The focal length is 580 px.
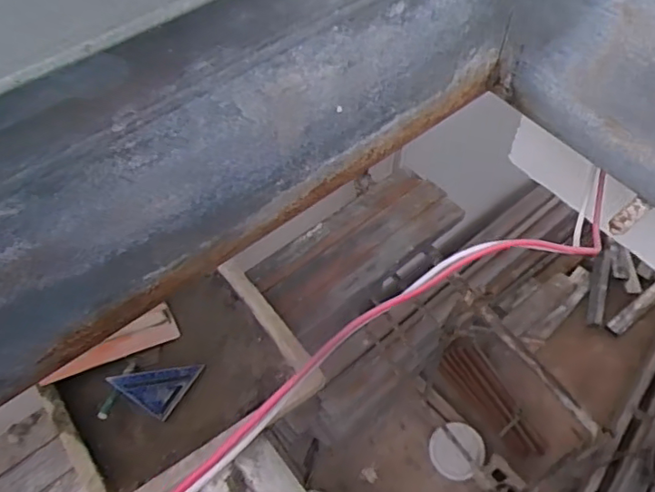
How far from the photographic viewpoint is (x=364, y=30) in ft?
0.835

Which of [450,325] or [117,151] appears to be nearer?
[117,151]

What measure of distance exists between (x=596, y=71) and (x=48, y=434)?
1.691m

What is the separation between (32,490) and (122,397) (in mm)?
349

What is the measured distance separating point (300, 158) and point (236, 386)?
1363mm

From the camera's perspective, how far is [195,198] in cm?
25.5

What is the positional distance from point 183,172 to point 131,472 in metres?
1.465

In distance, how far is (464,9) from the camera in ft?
0.966

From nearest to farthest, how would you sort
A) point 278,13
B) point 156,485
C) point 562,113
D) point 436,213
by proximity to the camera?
point 278,13 < point 562,113 < point 156,485 < point 436,213

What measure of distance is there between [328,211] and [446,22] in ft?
5.998

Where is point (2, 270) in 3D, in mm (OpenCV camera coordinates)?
(-118, 9, 210)

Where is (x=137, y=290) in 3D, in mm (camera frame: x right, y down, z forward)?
(-89, 21, 270)

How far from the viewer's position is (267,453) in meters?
1.529

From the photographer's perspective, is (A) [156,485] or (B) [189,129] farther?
(A) [156,485]

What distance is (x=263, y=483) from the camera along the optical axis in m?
1.487

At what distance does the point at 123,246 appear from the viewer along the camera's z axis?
24.4 centimetres

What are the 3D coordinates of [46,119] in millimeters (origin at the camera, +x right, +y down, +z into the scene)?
(-89, -40, 183)

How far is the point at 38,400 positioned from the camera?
155.6cm

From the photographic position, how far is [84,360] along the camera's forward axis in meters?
1.474

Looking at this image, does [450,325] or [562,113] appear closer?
[562,113]

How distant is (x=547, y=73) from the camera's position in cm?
33.1

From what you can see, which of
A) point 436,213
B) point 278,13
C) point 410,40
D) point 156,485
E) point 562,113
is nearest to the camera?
point 278,13

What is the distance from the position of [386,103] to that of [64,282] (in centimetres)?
17.8
